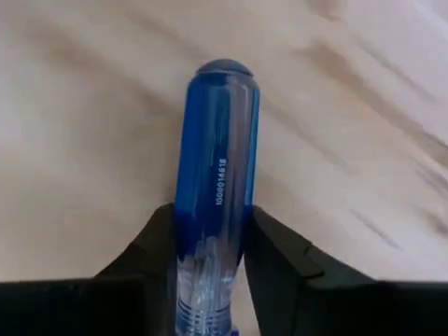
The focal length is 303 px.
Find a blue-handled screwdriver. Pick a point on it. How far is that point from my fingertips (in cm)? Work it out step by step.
Where the fingertips would meet: pixel (217, 221), depth: about 10.9 cm
Blue-handled screwdriver: pixel (214, 177), depth: about 8.6 cm
Ahead = object depth - fingertip depth = 8.6 - 10.9 = -2.3 cm
Right of the fingertips: about -0.3 cm
Down from the fingertips: about -1.6 cm
Total distance = sqrt(ahead^2 + right^2 + down^2) = sqrt((-2.3)^2 + (-0.3)^2 + (-1.6)^2) = 2.8 cm
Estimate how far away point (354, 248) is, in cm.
12.9
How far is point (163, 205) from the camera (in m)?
0.111
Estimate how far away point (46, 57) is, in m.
0.103
